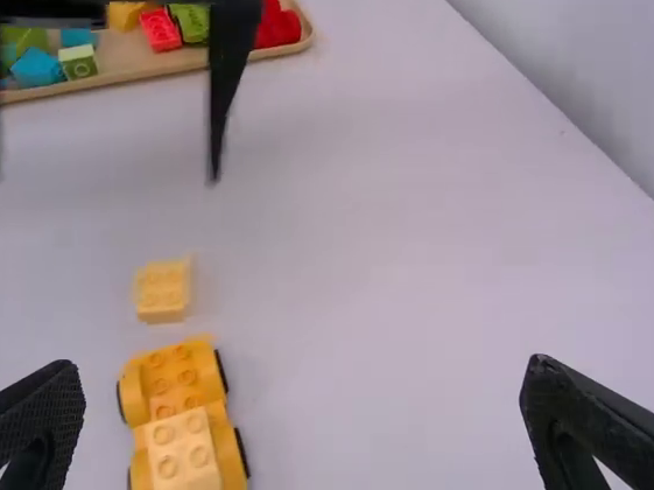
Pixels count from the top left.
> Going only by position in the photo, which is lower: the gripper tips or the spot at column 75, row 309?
The gripper tips.
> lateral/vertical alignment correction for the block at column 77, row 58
Left 214 millimetres, then up 18 millimetres.
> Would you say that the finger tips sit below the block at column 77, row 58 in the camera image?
Yes.
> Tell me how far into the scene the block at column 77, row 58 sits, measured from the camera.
Roughly 437 millimetres.
